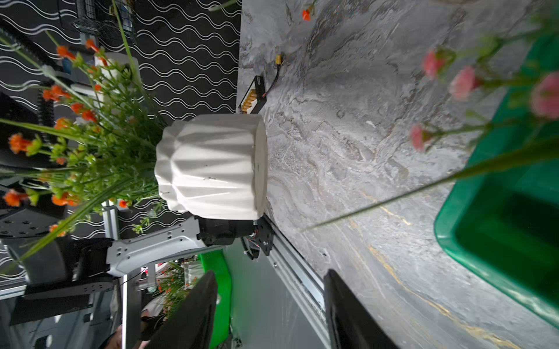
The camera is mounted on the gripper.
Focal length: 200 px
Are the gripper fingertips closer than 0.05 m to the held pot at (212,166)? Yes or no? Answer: No
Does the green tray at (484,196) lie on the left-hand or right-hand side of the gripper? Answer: Right
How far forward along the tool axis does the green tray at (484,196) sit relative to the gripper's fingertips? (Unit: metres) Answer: 0.045 m
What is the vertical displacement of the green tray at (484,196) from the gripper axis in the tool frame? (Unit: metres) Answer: Up: 0.018 m
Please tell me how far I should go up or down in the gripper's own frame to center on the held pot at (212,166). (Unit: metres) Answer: Up: 0.029 m
